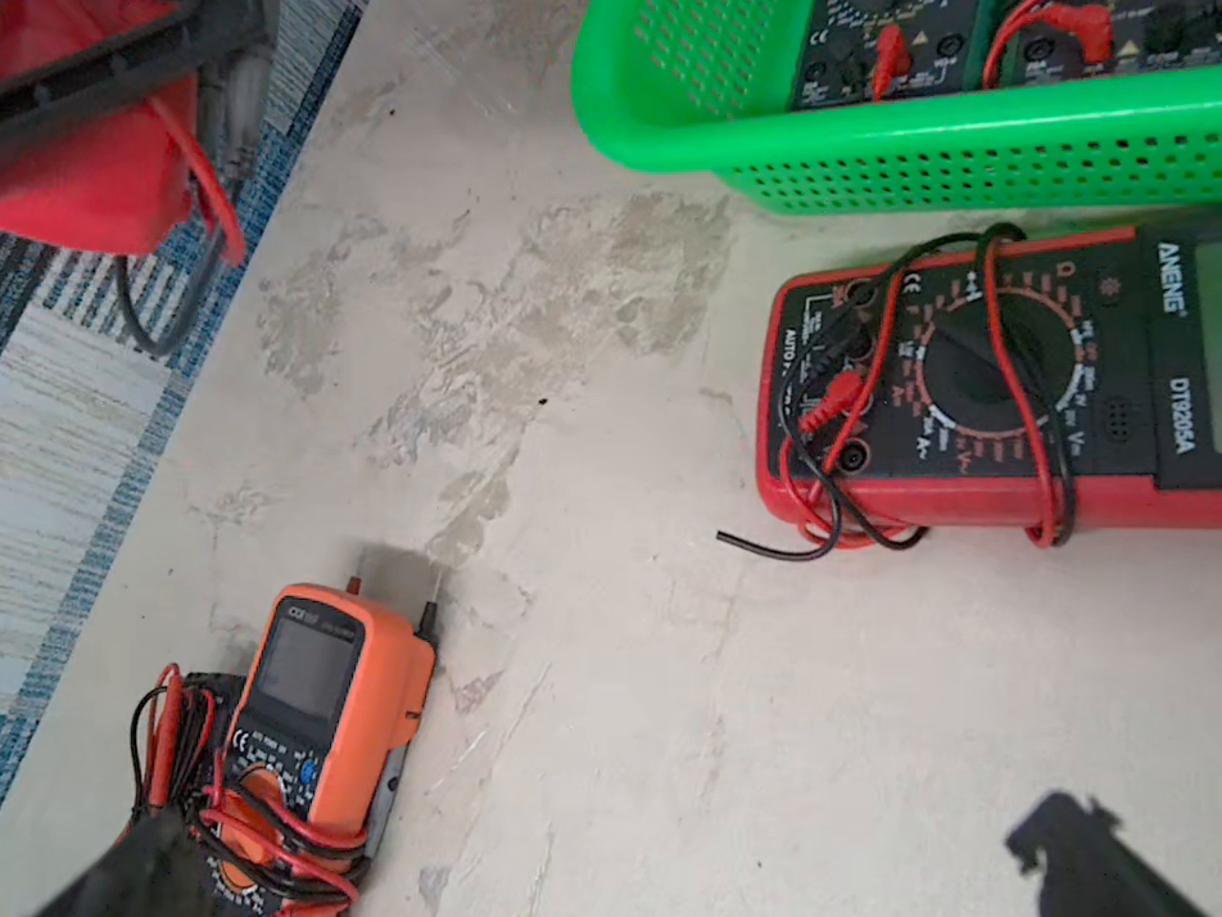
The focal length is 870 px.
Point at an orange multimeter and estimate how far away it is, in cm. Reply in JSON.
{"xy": [308, 762], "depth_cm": 36.4}
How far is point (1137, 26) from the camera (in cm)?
28.6
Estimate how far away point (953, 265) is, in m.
0.293
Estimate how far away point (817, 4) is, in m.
0.385
